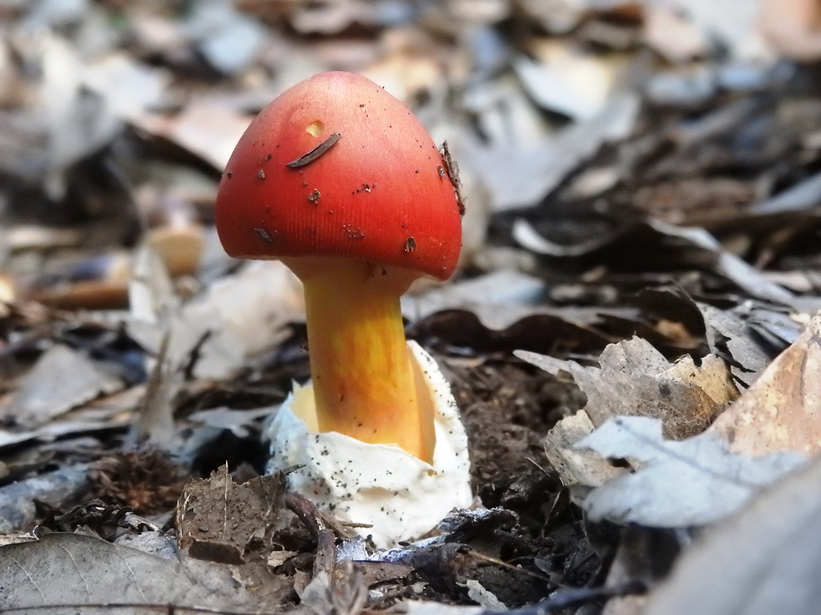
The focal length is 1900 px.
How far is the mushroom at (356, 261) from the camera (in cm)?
42.0
